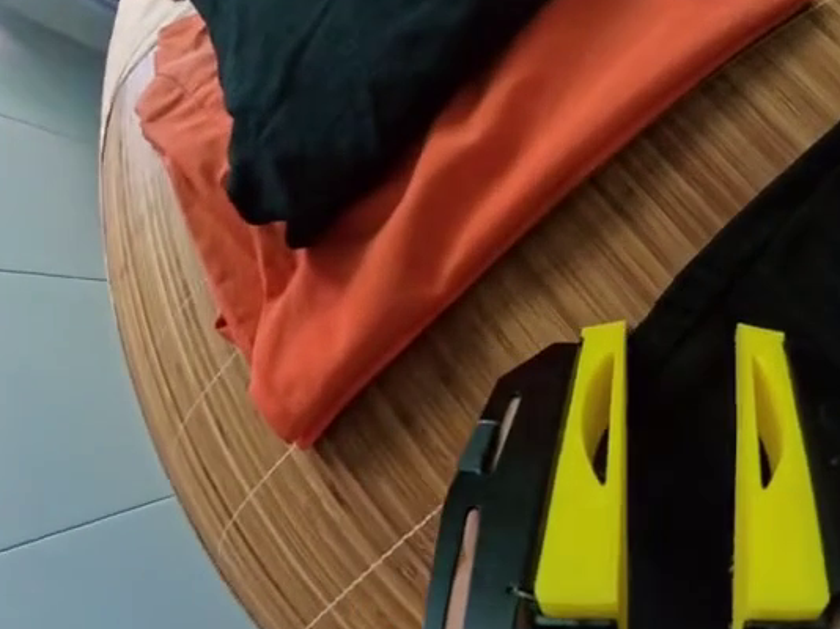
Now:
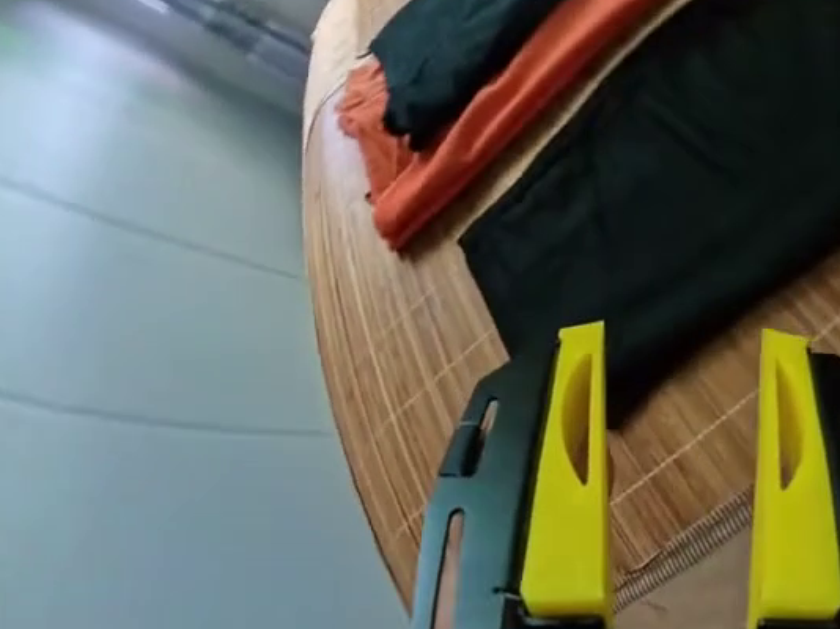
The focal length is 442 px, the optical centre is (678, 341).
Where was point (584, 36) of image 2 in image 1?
[658, 74]
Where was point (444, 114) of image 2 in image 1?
[358, 180]
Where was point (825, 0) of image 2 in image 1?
out of view
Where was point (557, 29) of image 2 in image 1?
[585, 30]
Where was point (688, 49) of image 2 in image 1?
out of view
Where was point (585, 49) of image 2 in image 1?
[657, 99]
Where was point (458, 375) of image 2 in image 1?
out of view
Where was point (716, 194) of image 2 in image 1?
out of view
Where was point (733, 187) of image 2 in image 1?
out of view
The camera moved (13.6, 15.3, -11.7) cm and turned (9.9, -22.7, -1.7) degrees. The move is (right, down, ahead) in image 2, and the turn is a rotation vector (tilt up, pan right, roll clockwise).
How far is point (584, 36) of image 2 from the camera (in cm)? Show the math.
Same point in image 1: (658, 74)
Lens distortion: too large to triangulate
Estimated depth ~ 29.1 cm
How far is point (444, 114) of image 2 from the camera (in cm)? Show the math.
Same point in image 1: (358, 180)
Lens distortion: too large to triangulate
Estimated depth ~ 31.7 cm
